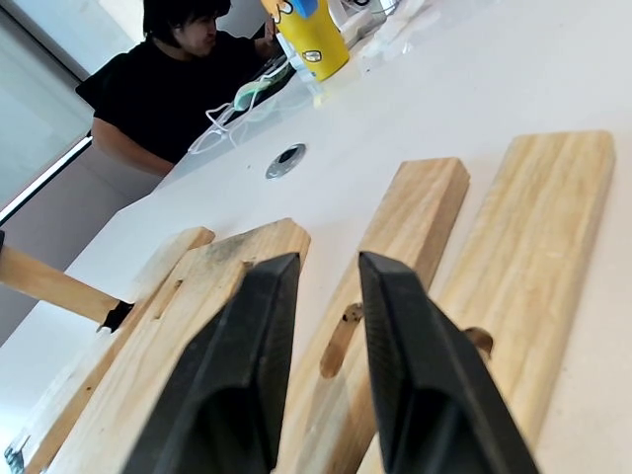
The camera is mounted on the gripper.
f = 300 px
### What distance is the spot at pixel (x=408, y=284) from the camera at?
76mm from the camera.

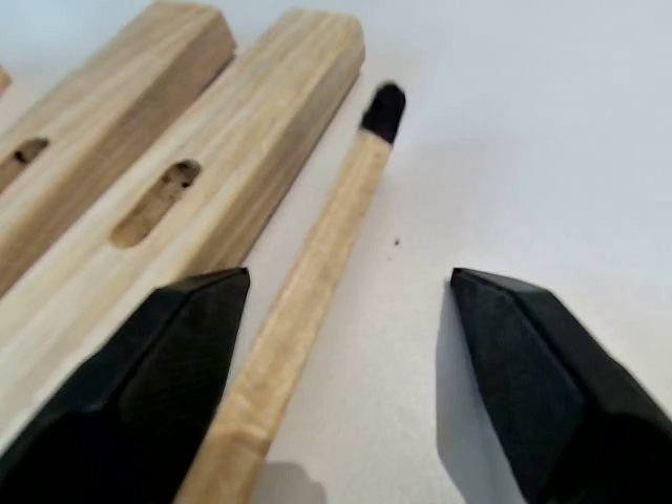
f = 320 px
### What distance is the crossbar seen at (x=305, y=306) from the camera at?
75mm from the camera.

